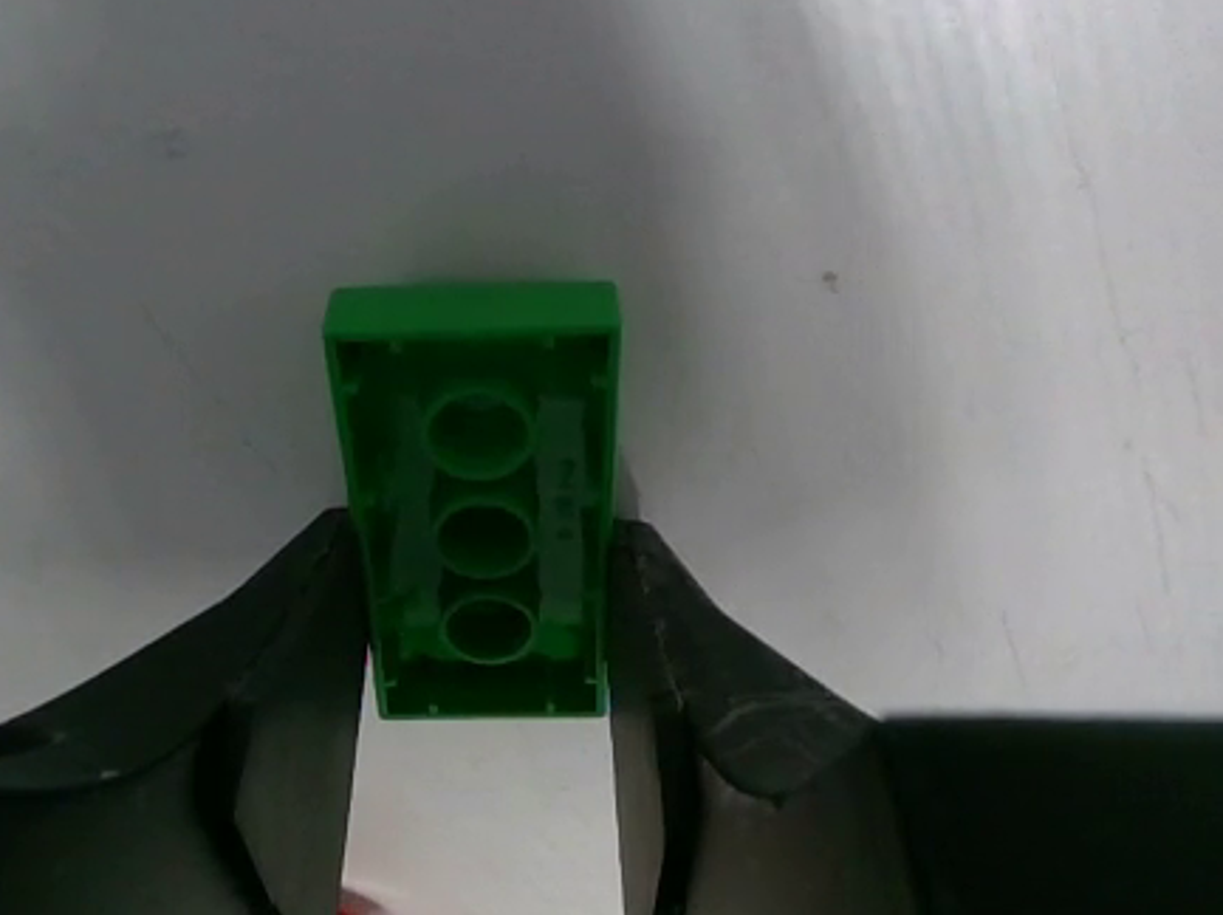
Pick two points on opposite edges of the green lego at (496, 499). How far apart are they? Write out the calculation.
Physical size ~ 3.1 cm
Edge pixels: (351, 499), (611, 499)
Apparent size = 611 - 351 = 260 px
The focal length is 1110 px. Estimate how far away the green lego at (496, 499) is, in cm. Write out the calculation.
Distance = focal length * physical size / apparent size = 1110 * 3.1 / 260 = 13.2 cm
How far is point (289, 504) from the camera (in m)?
0.150
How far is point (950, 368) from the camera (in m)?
0.138
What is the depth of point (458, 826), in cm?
19.4
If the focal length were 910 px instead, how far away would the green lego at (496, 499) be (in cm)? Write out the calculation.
Distance = focal length * physical size / apparent size = 910 * 3.1 / 260 = 10.8 cm
